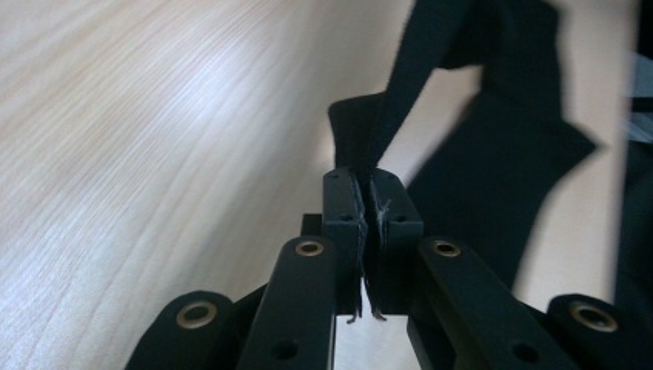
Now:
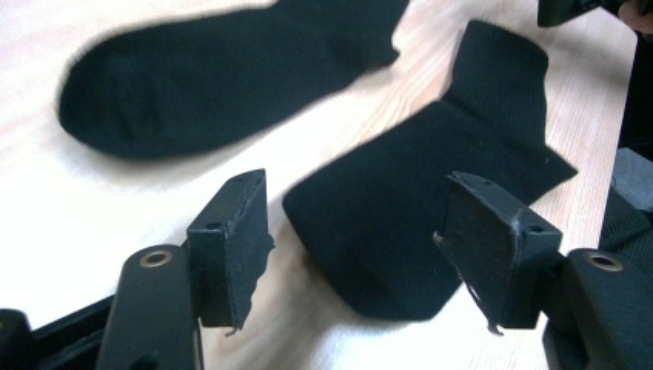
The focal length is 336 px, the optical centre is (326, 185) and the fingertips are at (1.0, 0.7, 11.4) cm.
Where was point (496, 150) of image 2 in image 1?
[534, 133]
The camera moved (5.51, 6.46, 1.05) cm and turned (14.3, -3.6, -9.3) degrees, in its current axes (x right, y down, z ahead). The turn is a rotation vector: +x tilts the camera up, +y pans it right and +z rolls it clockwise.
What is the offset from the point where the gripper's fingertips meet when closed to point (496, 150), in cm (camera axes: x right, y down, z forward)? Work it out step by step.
Same point in image 1: (534, 133)
Lens distortion: small
Corrected for the turn = (534, 133) rotated by (-14.3, 3.6, 9.3) degrees = (565, 254)
Disparity in y = 254 - 150 = 104 px
Pixels from centre = 254 - 185 = 69 px
Depth = (focal length * move down - pixels from centre * move ahead) / disparity = (336 * 6.46 - 69 * 1.05) / 104 = (2170.56 - 72.45) / 104 = 2098.11 / 104 = 20.2 cm
Right of the camera = (x - centre x) * depth / focal length = (496 - 326) * 20.2 / 336 = 10.2 cm
Down from the camera = (y - centre y) * depth / focal length = (150 - 185) * 20.2 / 336 = -2.1 cm
From the fingertips = (right, down, depth) - fingertips = (10.2, -2.1, 20.2) - (1.0, 0.7, 11.4) = (9.2, -2.8, 8.8) cm
Would the fingertips close on that exact spot? no
